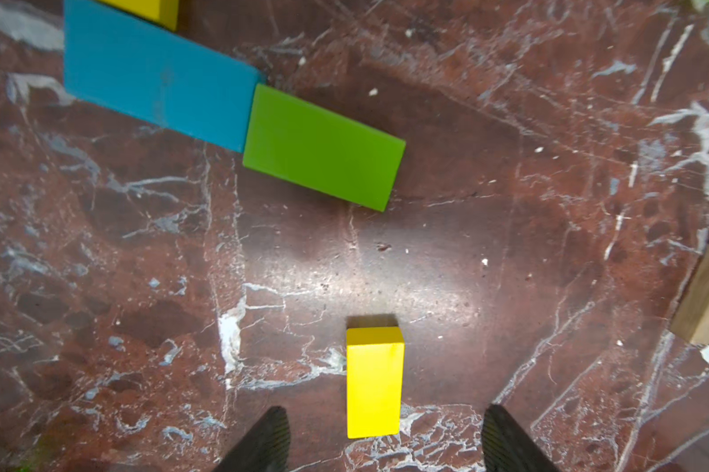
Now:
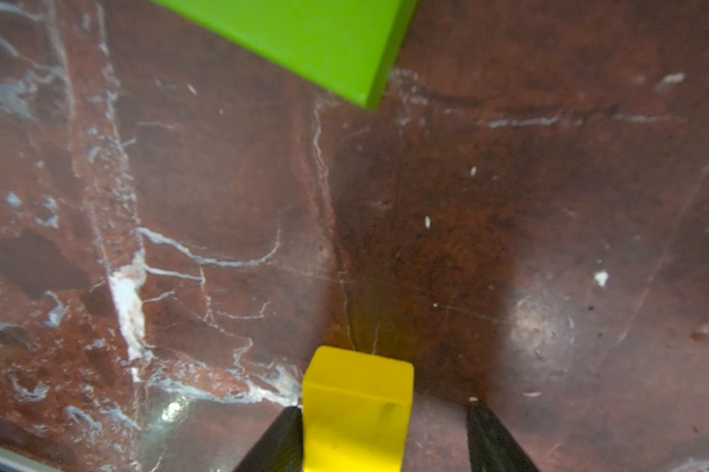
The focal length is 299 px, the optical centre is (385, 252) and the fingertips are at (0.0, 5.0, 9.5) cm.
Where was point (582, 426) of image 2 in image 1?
[493, 336]
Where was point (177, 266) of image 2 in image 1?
[268, 301]
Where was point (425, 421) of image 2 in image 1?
[417, 357]
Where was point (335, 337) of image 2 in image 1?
[364, 322]
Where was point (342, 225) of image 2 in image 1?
[365, 260]
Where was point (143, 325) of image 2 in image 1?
[239, 345]
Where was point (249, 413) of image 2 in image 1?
[311, 387]
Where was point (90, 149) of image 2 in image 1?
[217, 244]
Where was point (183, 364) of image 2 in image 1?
[266, 365]
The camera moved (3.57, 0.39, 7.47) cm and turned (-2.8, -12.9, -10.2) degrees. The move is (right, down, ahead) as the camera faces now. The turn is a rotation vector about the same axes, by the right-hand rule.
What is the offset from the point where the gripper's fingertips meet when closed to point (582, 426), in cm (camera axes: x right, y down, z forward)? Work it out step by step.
In image 1: (493, 336)
Lens distortion: small
Corrected for the turn = (493, 336) rotated by (2.8, 12.9, 10.2) degrees = (557, 354)
Shift in y = 354 - 426 = -72 px
Pixels from centre = 354 - 252 = 102 px
Depth = (focal length * move down - pixels from centre * move ahead) / shift = (299 * 0.39 - 102 * 7.47) / (-72) = (116.61 - 761.94) / (-72) = -645.33 / (-72) = 9.0 cm
Right of the camera ≈ 5.9 cm
Down from the camera ≈ 4.9 cm
From the fingertips = (right, down, depth) - fingertips = (5.9, 4.9, 9.0) - (0.0, 5.0, 9.5) = (5.9, -0.1, -0.5) cm
Between the fingers? no
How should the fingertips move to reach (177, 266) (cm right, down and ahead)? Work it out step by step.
In image 1: (268, 301)
Lens distortion: small
Corrected for the turn = (268, 301) rotated by (2.8, 12.9, 10.2) degrees = (336, 269)
Shift in x = 336 - 177 = 159 px
Pixels from centre = 336 - 385 = -49 px
Depth = (focal length * move right - pixels from centre * move ahead) / shift = (299 * 3.57 - (-49) * 7.47) / 159 = (1067.43 - (-366.03)) / 159 = 1433.46 / 159 = 9.0 cm
Right of the camera = (x - centre x) * depth / focal length = (177 - 385) * 9.0 / 299 = -6.3 cm
Down from the camera = (y - centre y) * depth / focal length = (266 - 252) * 9.0 / 299 = 0.4 cm
From the fingertips = (right, down, depth) - fingertips = (-6.3, 0.4, 9.0) - (0.0, 5.0, 9.5) = (-6.3, -4.6, -0.5) cm
Between the fingers? no
